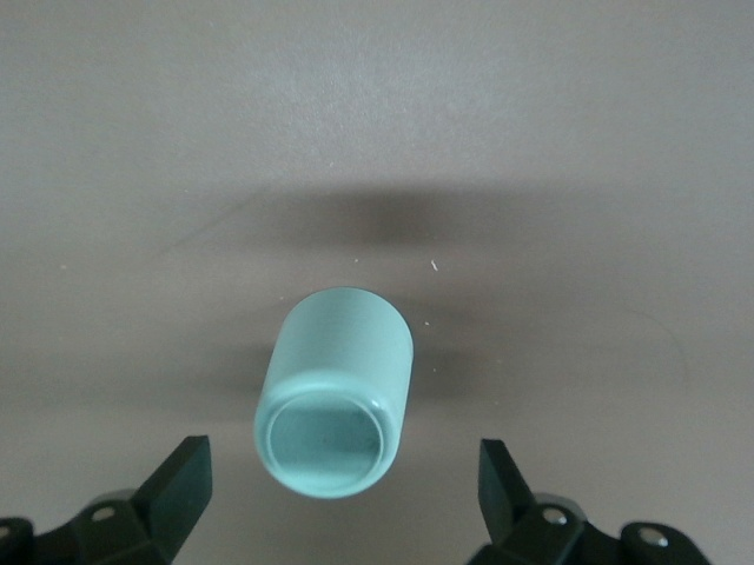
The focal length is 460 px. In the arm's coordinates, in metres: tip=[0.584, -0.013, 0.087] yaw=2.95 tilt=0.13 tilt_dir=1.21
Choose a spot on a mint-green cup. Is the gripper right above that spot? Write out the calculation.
Mint-green cup: pixel (328, 423)
Going straight down, the gripper lands at: (351, 436)
Gap right in the image ≈ -0.008 m
Gap up in the image ≈ 0.007 m
Image right, in the arm's axes = (cos(yaw), sin(yaw)) = (cos(2.95), sin(2.95)) = (-0.982, 0.190)
Image up, in the arm's axes = (-sin(yaw), cos(yaw)) = (-0.190, -0.982)
Move = gap right · image right + gap up · image up = -0.008 · (-0.982, 0.190) + 0.007 · (-0.190, -0.982) = (0.007, -0.008) m
New position = tip + move = (0.584, -0.013) + (0.007, -0.008) = (0.591, -0.021) m
Length of the move = √(0.007² + (-0.008)²) = 0.011 m
Lined up (within 0.02 m)? 0.011 < 0.02, so yes
